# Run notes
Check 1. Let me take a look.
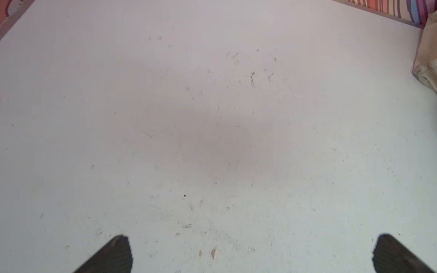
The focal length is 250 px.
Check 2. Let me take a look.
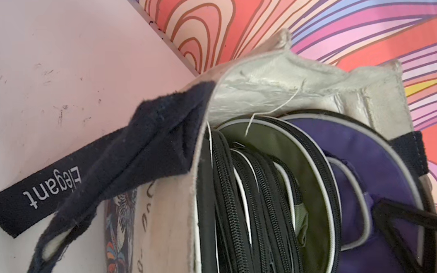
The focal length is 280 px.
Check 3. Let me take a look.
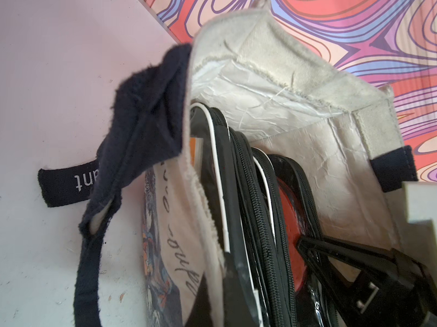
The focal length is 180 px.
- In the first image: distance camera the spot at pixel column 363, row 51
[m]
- 0.376 meters.
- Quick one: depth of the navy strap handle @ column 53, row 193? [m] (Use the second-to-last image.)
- 0.214 meters.
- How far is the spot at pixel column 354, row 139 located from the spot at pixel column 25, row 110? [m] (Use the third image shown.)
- 0.335 meters.
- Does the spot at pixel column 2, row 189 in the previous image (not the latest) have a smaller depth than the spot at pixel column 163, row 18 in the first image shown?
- Yep.
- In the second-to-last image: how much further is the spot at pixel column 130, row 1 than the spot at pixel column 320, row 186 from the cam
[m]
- 0.190 meters.
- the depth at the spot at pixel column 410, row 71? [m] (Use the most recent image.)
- 0.387 meters.
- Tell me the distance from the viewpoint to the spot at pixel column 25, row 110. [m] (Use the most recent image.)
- 0.185 meters.
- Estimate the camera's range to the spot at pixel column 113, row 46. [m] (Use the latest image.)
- 0.276 meters.
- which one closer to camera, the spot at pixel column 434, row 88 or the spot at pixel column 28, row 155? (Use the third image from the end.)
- The spot at pixel column 28, row 155.
